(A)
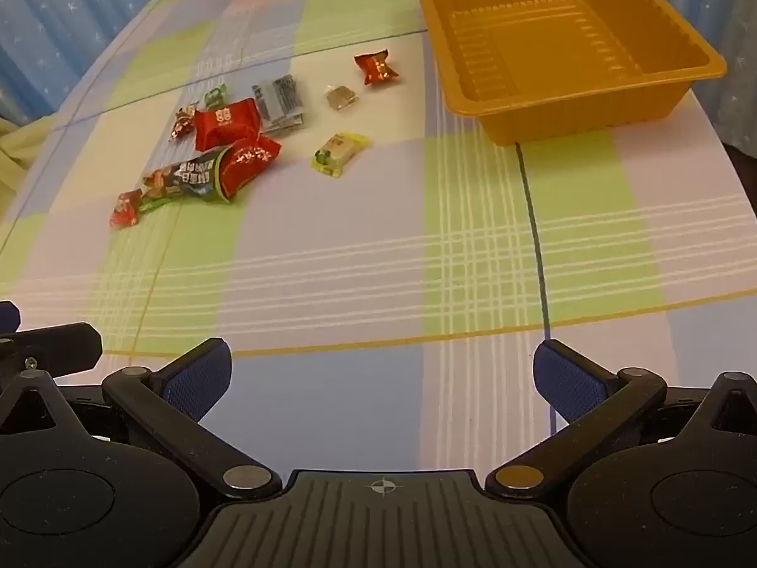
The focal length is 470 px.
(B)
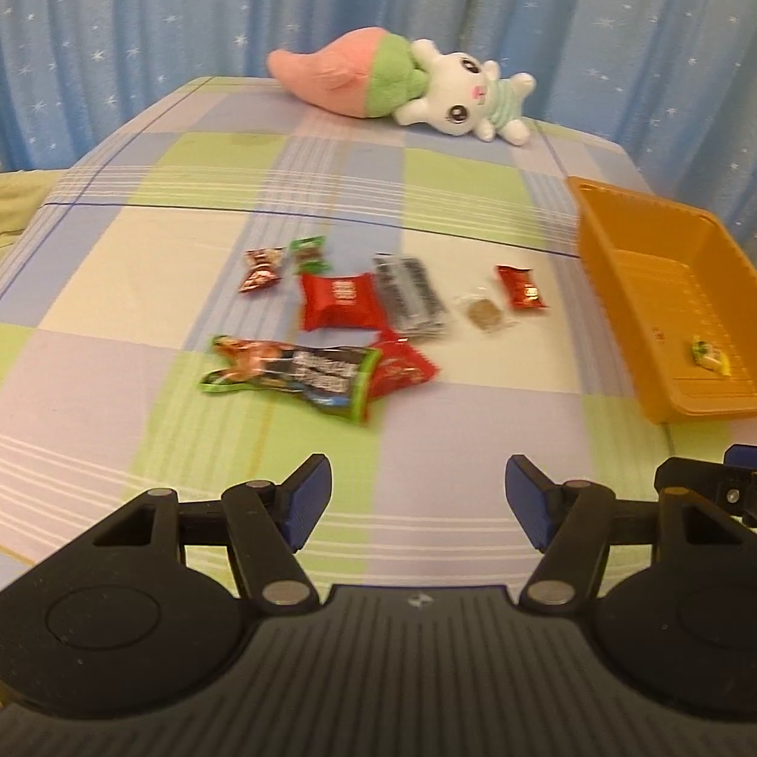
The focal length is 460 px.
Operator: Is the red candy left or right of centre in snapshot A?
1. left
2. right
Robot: 1. left
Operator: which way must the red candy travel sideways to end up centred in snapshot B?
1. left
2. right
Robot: 1. left
